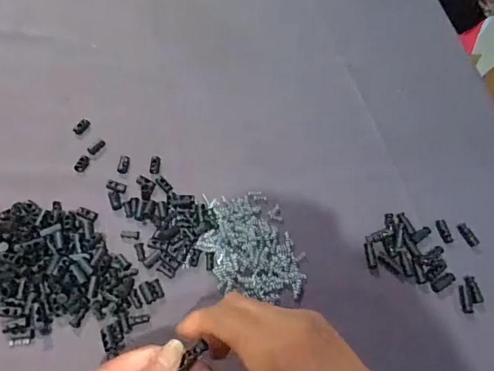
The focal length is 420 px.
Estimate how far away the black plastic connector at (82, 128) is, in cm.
45.3
